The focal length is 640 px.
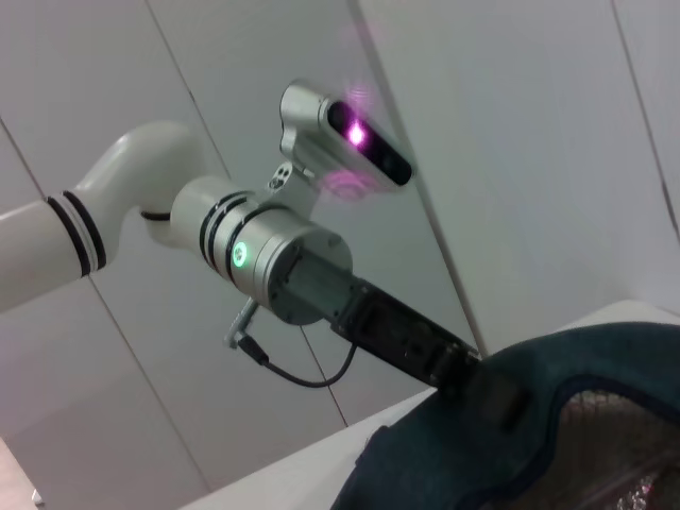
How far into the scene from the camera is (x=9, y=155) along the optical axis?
1.357 metres

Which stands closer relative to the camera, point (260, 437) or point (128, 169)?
point (128, 169)

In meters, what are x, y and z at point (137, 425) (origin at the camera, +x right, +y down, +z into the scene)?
(-0.501, 0.401, 1.549)

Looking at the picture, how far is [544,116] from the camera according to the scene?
0.719 meters

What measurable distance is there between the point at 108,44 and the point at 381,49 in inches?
21.75

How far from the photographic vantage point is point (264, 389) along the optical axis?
5.036ft

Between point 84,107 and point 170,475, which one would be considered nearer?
point 84,107

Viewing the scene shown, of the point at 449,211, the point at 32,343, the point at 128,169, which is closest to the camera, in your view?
the point at 128,169

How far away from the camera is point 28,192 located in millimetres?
1381

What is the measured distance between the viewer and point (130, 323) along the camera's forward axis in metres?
1.471

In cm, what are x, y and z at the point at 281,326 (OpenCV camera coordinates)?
(-15.4, 16.0, 149.1)

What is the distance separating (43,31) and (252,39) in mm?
413

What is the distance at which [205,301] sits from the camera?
4.801ft

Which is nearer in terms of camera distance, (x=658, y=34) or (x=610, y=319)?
(x=658, y=34)

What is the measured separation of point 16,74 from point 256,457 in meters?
1.009

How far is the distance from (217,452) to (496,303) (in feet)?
2.631

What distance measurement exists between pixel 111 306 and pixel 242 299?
294 millimetres

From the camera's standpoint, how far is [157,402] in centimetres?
153.0

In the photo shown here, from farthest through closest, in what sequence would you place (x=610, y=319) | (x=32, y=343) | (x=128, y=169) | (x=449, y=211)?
(x=32, y=343), (x=449, y=211), (x=610, y=319), (x=128, y=169)

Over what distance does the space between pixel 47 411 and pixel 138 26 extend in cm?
90.4

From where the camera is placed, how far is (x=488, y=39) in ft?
2.487

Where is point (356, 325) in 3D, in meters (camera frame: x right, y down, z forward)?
(0.005, 0.040, 0.378)

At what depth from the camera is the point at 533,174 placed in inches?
31.85
